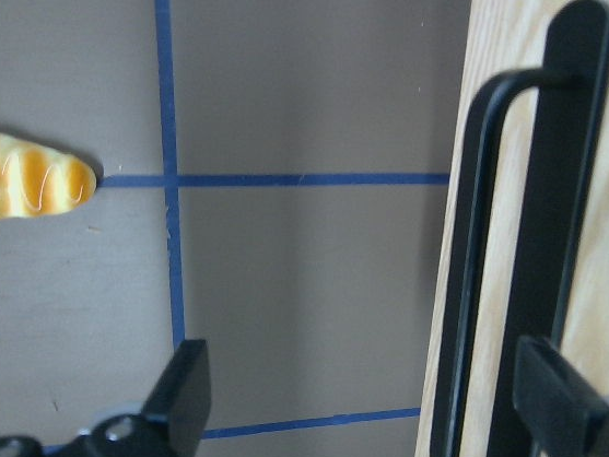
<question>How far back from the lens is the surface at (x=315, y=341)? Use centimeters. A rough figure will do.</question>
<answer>around 45 cm</answer>
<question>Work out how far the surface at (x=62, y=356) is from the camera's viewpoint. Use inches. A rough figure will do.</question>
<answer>around 16 in</answer>
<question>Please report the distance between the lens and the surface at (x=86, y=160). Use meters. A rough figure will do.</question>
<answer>around 0.37 m</answer>
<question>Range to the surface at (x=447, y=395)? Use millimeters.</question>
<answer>around 185 mm</answer>
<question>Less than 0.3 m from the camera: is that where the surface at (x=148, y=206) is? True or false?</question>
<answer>false</answer>
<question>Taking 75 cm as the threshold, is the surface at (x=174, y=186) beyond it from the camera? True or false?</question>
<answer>false</answer>
